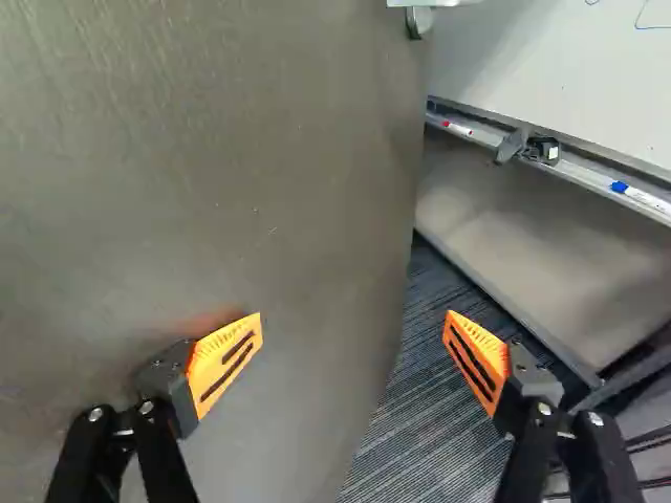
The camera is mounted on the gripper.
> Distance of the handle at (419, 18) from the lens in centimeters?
24.6
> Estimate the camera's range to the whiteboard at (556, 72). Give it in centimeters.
56.3
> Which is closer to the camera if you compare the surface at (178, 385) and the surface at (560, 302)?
surface at (178, 385)
